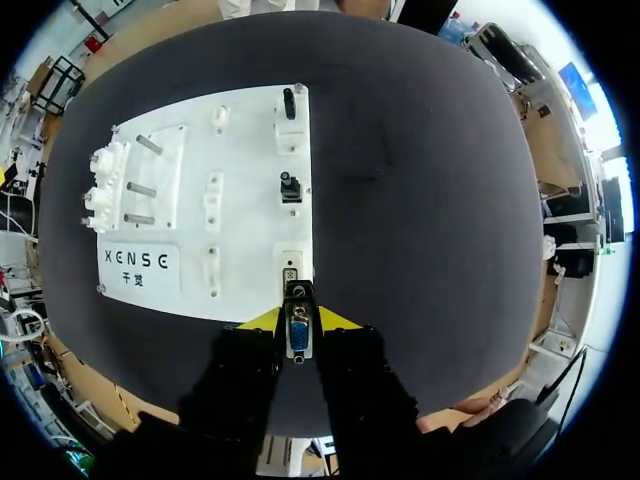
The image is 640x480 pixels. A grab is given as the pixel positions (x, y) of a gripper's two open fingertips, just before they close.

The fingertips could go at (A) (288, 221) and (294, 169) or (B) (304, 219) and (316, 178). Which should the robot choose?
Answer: A

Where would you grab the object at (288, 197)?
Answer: [[270, 193], [315, 199]]

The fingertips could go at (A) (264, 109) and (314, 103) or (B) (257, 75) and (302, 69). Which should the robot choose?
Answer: A

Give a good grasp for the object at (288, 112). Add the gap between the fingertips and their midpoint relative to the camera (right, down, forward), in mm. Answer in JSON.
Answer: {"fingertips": [[261, 118], [319, 113]], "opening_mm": 53, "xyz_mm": [-16, -107, 170]}

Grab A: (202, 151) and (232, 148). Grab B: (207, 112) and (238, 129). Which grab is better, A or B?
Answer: B

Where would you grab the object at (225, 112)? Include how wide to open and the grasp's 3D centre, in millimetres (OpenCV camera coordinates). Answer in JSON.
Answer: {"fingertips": [[207, 123], [236, 118]], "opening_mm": 35, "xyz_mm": [-93, -121, 190]}

